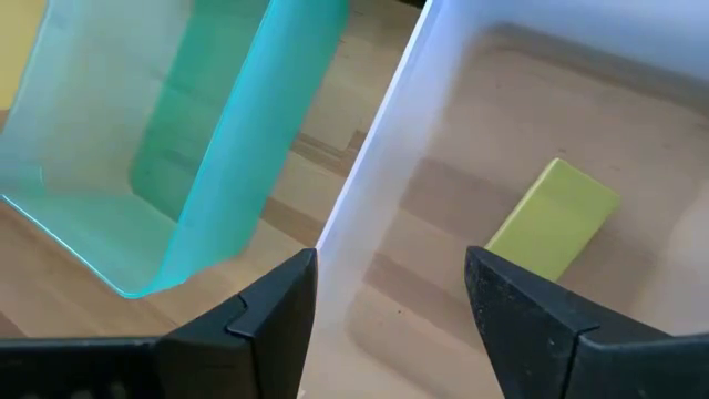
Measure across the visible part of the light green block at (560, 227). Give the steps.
Physical span ≈ 3.1 cm
Edges: (523, 199), (584, 246)
Span in pixels = √((584 - 523)² + (246 - 199)²) = 77 px
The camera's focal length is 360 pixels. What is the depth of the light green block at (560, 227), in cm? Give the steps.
Distance from the camera = focal length · physical span / span in pixels = 360 · 3.1 / 77 = 14.5 cm
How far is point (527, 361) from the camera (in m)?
0.07
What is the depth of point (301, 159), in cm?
20.7
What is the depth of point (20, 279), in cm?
28.2
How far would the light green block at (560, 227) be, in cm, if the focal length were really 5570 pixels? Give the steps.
Distance from the camera = focal length · physical span / span in pixels = 5570 · 3.1 / 77 = 224.2 cm
